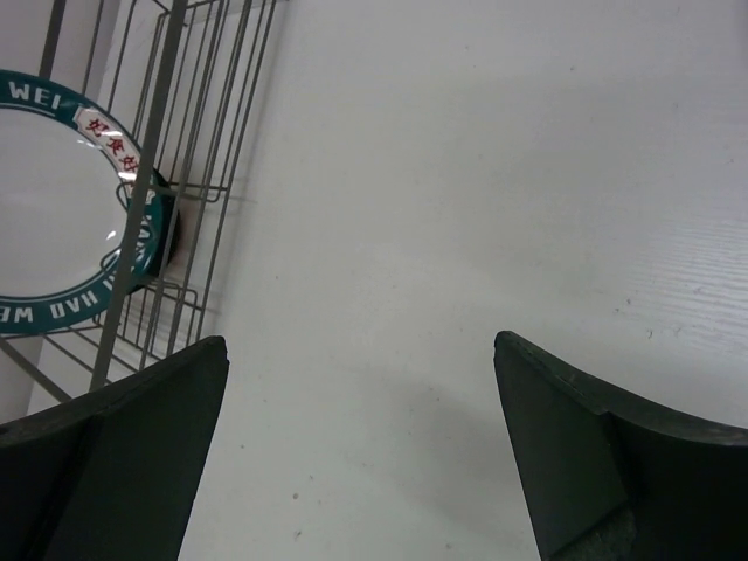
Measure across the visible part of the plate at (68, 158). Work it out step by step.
Physical size ≈ 19.2 cm
Edge pixels: (70, 90), (70, 325)
Apparent size = 325 - 90 = 235 px
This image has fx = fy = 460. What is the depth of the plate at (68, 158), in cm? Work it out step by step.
Distance from the camera = focal length * physical size / apparent size = 460 * 19.2 / 235 = 37.6 cm
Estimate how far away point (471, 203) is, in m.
0.29
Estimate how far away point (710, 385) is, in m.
0.21
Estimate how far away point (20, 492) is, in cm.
6.3
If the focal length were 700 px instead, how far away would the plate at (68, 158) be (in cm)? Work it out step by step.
Distance from the camera = focal length * physical size / apparent size = 700 * 19.2 / 235 = 57.2 cm
